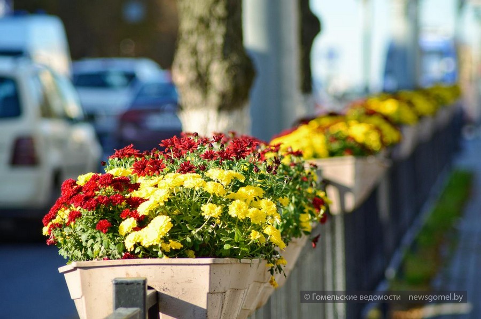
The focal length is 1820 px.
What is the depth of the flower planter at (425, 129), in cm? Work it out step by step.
Edge pixels: (426, 117), (426, 141)
Actual span: about 27.9 cm
Span in pixels = 141 - 117 = 24 px
Depth = focal length * actual span / span in pixels = 1820 * 27.9 / 24 = 2115.8 cm
